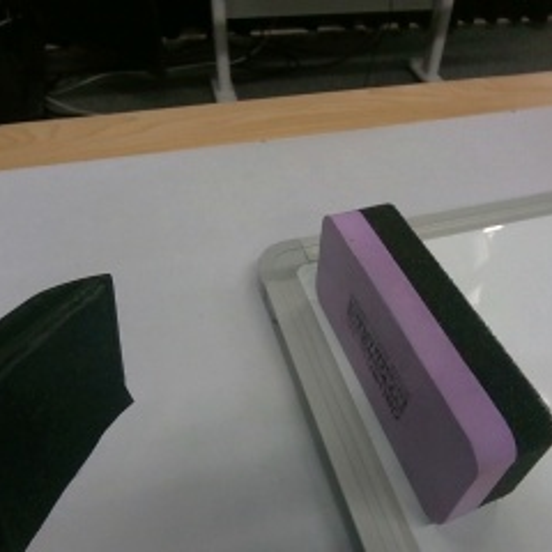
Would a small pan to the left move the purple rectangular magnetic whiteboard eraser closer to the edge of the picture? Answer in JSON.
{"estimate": "yes"}
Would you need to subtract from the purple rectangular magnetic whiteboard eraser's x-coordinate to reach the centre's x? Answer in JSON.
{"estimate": "yes"}
